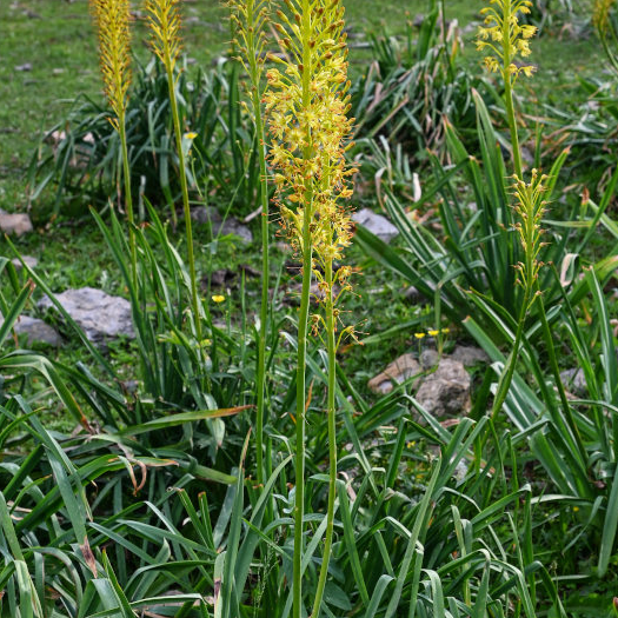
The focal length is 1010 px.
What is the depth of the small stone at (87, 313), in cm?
396.5
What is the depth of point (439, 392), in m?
3.324
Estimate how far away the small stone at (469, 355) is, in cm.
368.8
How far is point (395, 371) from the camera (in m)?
3.516
